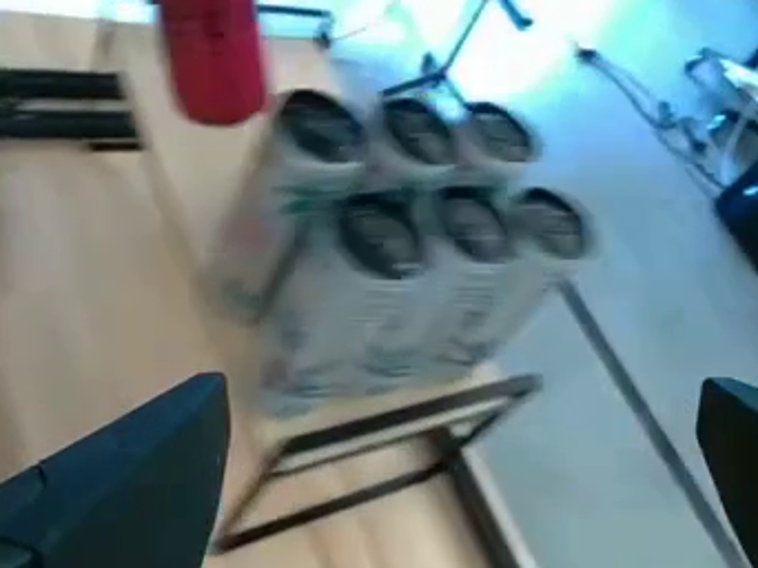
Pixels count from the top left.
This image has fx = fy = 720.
How distant is the tall silver printed beverage can at 304,171 from the gripper fingertips?
284 millimeters
